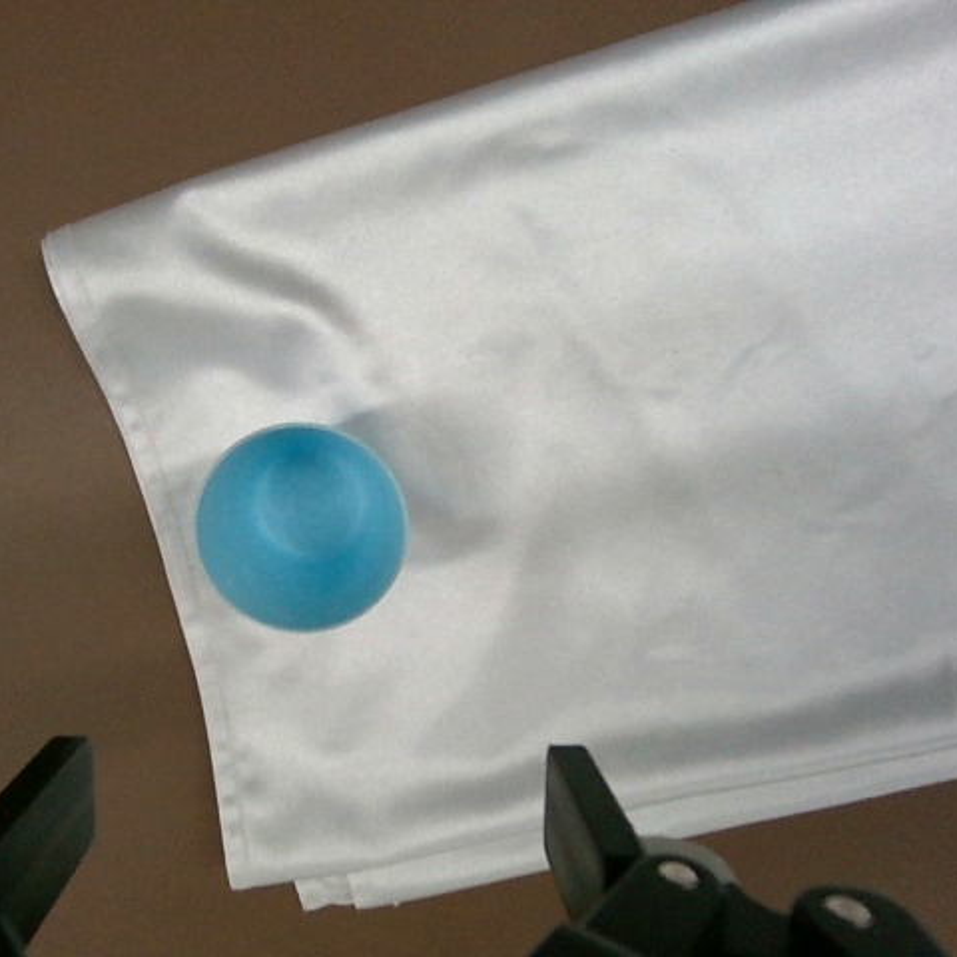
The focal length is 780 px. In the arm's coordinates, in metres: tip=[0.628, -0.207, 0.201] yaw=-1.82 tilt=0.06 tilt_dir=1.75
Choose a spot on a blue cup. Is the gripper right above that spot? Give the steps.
Blue cup: pixel (304, 517)
Where the gripper would land: (359, 622)
Offset right in the image ≈ -0.017 m
Offset up in the image ≈ 0.040 m
Image right, in the arm's axes = (cos(yaw), sin(yaw)) = (cos(-1.82), sin(-1.82)) = (-0.247, -0.969)
Image up, in the arm's axes = (-sin(yaw), cos(yaw)) = (0.969, -0.247)
Move = offset right · image right + offset up · image up = -0.017 · (-0.247, -0.969) + 0.040 · (0.969, -0.247) = (0.043, 0.007) m
New position = tip + move = (0.628, -0.207) + (0.043, 0.007) = (0.671, -0.200) m
Distance to move = √(0.043² + 0.007²) = 0.044 m
Lined up (within 0.02 m)? 0.044 ≥ 0.02, so no
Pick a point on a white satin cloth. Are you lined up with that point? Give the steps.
White satin cloth: pixel (648, 300)
Where the gripper would land: (359, 622)
Offset right in the image ≈ 0.124 m
Offset up in the image ≈ 0.121 m
Image right, in the arm's axes = (cos(yaw), sin(yaw)) = (cos(-1.82), sin(-1.82)) = (-0.247, -0.969)
Image up, in the arm's axes = (-sin(yaw), cos(yaw)) = (0.969, -0.247)
Move = offset right · image right + offset up · image up = 0.124 · (-0.247, -0.969) + 0.121 · (0.969, -0.247) = (0.087, -0.150) m
New position = tip + move = (0.628, -0.207) + (0.087, -0.150) = (0.715, -0.357) m
Distance to move = √(0.087² + (-0.150)²) = 0.173 m
Lined up (within 0.02 m)? 0.173 ≥ 0.02, so no
